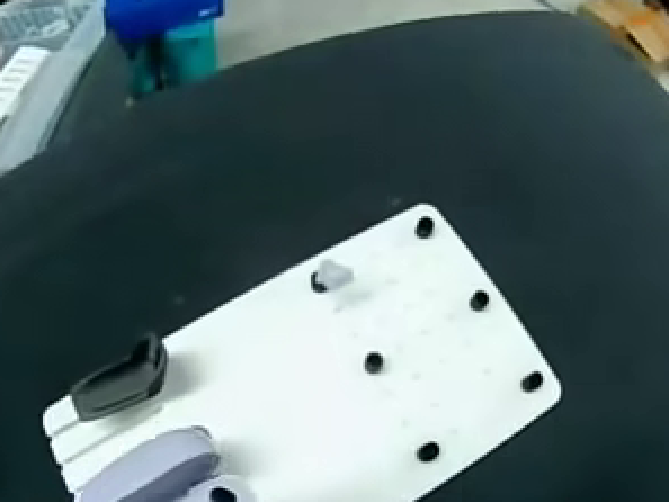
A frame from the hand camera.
> Would you say the point at (251, 25) is behind the white board located at (339, 372), depth-wise, from the camera's view? (yes/no)
Yes.
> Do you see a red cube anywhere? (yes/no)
No.
